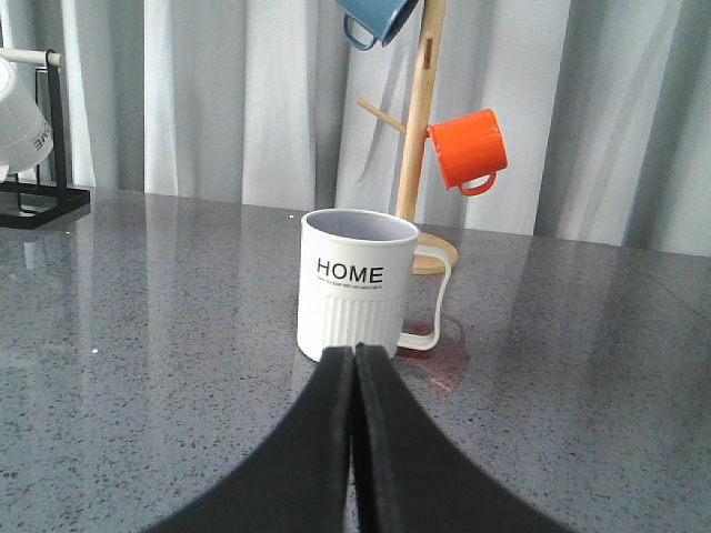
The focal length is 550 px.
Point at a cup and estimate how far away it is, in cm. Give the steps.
Position in the image: (468, 143)
Edges: (439, 164), (503, 144)
Span in pixels = √((503 - 439)² + (164 - 144)²) = 67 px
True span ≈ 6.8 cm
Depth = focal length × true span / span in pixels = 550 × 6.8 / 67 = 55.8 cm
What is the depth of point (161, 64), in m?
0.707
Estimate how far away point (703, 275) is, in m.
0.674
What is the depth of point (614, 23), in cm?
67.5
